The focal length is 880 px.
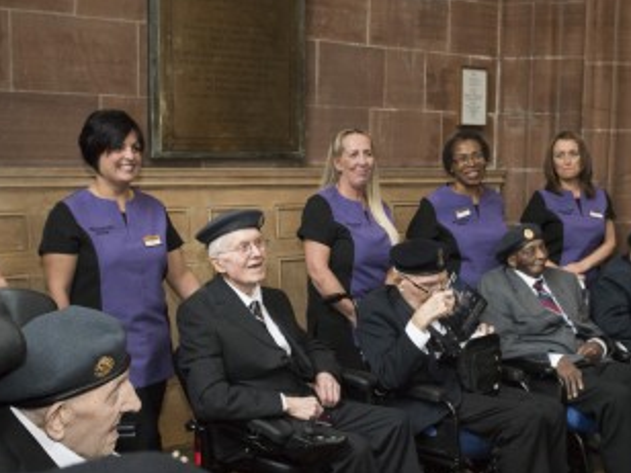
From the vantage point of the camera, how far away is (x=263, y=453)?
3.13m

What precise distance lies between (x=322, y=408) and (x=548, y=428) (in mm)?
903

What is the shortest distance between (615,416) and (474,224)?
4.41ft

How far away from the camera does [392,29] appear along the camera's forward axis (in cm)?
581

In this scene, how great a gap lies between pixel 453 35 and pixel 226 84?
1.92 meters

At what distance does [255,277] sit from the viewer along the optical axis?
3.39 metres

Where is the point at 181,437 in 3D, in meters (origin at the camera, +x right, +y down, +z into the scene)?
(-0.74, 1.11, 4.85)

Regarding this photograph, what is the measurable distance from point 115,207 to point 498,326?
71.3 inches

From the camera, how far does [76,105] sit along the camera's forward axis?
15.0 feet

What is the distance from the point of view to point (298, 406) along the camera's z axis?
10.4 feet

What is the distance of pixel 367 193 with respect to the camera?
454 cm

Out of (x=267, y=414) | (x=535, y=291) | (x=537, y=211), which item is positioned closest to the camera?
(x=267, y=414)

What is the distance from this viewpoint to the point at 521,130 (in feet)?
20.8

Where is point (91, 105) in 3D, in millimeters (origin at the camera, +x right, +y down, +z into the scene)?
(-1169, -683, 4604)

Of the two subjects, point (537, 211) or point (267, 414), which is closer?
point (267, 414)

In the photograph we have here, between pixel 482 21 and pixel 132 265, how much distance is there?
12.0ft

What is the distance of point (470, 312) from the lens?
3.53 meters

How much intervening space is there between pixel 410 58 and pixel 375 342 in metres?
2.86

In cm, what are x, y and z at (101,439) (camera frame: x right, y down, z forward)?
(-40, 38, 167)

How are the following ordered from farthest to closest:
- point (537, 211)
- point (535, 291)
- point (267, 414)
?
point (537, 211) > point (535, 291) > point (267, 414)

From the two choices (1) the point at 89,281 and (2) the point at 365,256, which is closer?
(1) the point at 89,281

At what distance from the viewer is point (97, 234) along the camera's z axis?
3.61 meters
